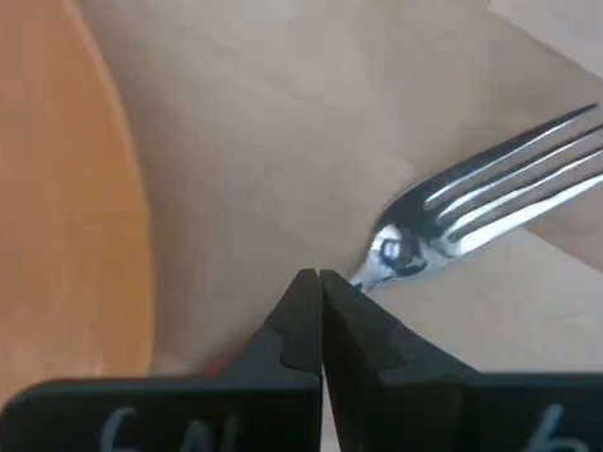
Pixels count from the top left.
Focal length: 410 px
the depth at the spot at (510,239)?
12.5cm
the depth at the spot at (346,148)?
11.9cm
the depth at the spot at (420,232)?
12.3cm
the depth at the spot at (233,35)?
11.3cm
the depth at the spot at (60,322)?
12.7cm
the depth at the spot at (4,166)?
11.6cm
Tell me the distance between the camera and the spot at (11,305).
12.4cm
